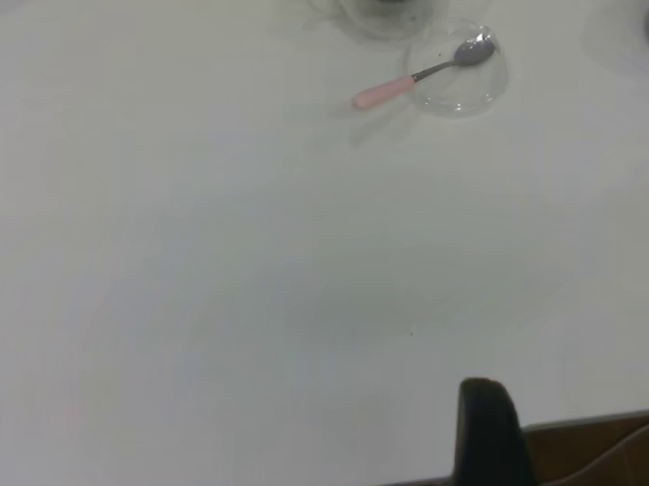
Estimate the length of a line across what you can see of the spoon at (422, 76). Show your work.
Actual size ≈ 12.9 cm
Endpoints: (357, 109), (492, 42)
Size in the image = √((492 − 357)² + (109 − 42)²) = 151 px
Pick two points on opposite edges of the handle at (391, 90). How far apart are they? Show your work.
Actual size ≈ 5.3 cm
Endpoints: (352, 104), (413, 83)
Size in the image = √((413 − 352)² + (104 − 83)²) = 65 px
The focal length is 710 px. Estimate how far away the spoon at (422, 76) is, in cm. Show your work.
Depth = focal length × actual size / size in the image = 710 × 12.9 / 151 = 60.7 cm
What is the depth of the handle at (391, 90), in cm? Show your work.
Depth = focal length × actual size / size in the image = 710 × 5.3 / 65 = 57.9 cm
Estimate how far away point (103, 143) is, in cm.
57.1
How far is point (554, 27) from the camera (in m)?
0.604
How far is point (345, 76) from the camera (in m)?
0.592
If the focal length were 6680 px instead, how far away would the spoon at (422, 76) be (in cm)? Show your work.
Depth = focal length × actual size / size in the image = 6680 × 12.9 / 151 = 570.7 cm
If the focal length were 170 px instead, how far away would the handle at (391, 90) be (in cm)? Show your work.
Depth = focal length × actual size / size in the image = 170 × 5.3 / 65 = 13.9 cm
